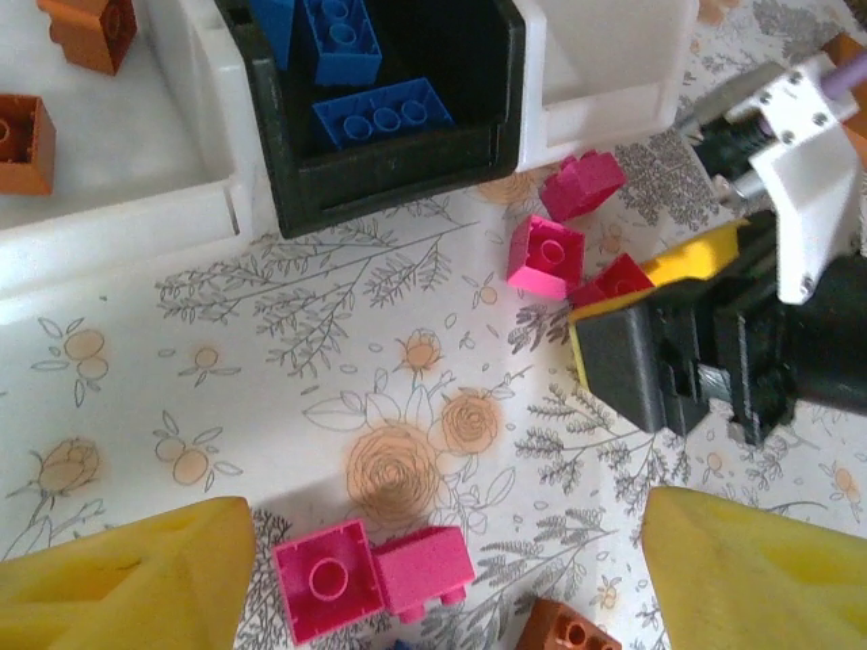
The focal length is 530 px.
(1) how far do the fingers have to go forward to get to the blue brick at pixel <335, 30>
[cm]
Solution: 22.5 cm.
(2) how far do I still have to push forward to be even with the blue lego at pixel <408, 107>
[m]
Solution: 0.209 m.
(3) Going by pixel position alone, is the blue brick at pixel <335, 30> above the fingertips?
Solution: Yes.
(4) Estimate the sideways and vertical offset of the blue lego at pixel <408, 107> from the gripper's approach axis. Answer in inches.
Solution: Left 0.7 in; up 2.2 in.
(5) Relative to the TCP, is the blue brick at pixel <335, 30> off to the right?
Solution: No.
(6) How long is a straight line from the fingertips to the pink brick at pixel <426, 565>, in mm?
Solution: 100 mm.
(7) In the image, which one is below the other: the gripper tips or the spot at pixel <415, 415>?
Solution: The gripper tips.
